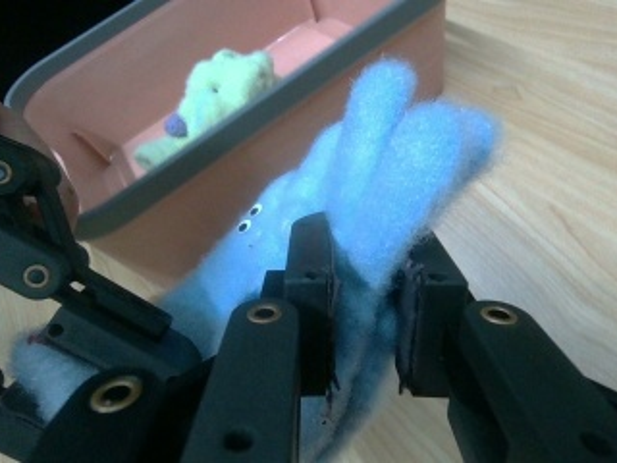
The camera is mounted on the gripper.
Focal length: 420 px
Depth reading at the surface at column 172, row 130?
~11.5 in
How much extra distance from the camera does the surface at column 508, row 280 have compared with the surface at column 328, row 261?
~5.1 in
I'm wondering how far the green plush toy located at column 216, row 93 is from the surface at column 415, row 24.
~5.4 in
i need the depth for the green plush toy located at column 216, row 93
~11.4 in
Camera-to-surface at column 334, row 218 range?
~3.7 in
